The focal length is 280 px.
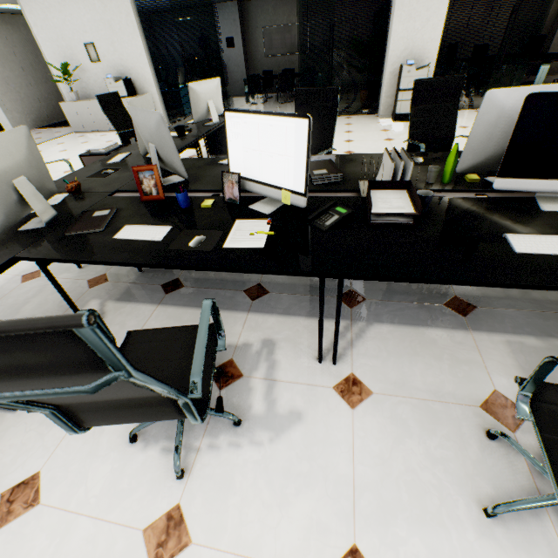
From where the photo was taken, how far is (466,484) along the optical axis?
1.20m

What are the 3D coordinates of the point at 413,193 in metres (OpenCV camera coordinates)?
(0.73, -0.47, 1.52)

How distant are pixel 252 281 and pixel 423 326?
1332 mm

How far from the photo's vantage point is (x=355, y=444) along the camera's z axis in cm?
136

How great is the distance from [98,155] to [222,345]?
3.56 m

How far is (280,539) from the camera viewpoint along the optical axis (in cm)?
111

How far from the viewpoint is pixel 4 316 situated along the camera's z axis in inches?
89.7

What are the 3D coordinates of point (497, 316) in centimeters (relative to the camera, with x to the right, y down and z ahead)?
(148, 26, 188)

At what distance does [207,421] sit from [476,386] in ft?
4.85

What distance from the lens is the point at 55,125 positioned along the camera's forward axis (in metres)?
10.1

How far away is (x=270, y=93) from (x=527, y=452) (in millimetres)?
14396

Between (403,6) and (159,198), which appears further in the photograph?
(403,6)

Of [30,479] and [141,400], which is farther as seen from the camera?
[30,479]

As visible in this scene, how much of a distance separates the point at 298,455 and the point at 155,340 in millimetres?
885

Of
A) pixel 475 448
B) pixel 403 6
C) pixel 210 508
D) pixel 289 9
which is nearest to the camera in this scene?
pixel 210 508

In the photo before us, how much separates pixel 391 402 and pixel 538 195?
4.65 ft

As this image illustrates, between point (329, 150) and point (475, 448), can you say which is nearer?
point (475, 448)

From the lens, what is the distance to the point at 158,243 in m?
1.50

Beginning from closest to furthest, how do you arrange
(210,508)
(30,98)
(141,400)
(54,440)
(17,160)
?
(141,400) → (210,508) → (54,440) → (17,160) → (30,98)

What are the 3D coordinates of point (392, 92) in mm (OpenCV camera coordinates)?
(2648, -4332, 6492)

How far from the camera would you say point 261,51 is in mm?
11531

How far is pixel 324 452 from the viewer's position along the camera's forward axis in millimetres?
1340

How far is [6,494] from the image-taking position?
131cm
